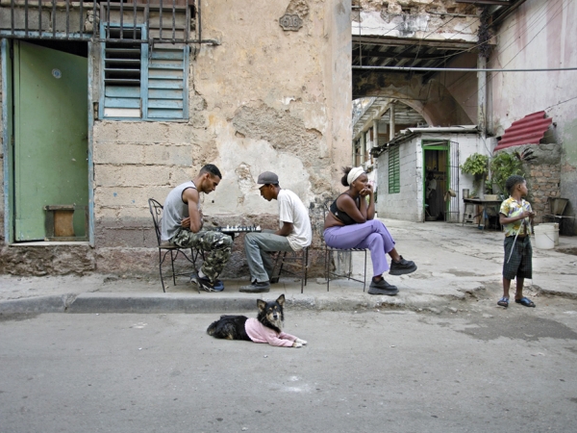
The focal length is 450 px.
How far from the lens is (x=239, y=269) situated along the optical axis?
18.9 feet

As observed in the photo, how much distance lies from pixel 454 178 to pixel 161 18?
1268 cm

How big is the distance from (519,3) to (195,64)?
11.7 m

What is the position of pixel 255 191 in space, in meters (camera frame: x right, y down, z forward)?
(-0.43, -0.32, 5.82)

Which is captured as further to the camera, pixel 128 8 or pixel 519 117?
pixel 519 117

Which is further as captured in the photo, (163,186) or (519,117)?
(519,117)

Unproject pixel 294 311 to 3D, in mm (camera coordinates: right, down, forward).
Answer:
(65, 994, 4699)

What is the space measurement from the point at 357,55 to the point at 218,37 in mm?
12288

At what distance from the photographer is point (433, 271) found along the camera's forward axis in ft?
21.6

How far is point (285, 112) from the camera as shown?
19.1ft

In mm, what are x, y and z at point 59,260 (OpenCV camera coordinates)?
(-2883, 550, 5651)

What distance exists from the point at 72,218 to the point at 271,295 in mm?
3623

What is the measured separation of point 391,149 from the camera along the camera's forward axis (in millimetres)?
19186

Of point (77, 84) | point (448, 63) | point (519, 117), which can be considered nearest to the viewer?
point (77, 84)

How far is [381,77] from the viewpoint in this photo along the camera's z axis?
17.6m

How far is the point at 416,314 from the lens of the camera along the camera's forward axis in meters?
4.63

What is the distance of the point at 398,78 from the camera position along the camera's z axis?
709 inches

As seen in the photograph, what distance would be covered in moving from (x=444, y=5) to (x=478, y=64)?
2350 mm

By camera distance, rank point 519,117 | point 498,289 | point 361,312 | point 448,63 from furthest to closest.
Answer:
point 448,63 → point 519,117 → point 498,289 → point 361,312

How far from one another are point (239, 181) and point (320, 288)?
1.71 metres

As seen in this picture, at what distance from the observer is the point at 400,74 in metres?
18.0

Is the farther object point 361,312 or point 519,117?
point 519,117

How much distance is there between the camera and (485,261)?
754 centimetres
